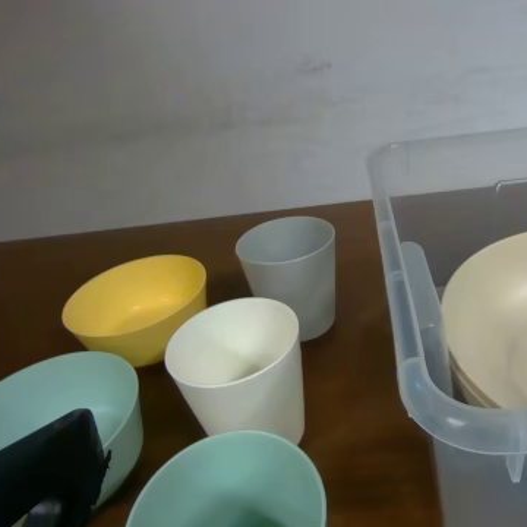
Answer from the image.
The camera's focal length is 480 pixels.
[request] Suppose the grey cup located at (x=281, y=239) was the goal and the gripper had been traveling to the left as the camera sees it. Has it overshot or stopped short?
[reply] stopped short
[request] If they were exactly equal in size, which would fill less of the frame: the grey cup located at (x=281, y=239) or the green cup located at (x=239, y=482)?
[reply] the grey cup
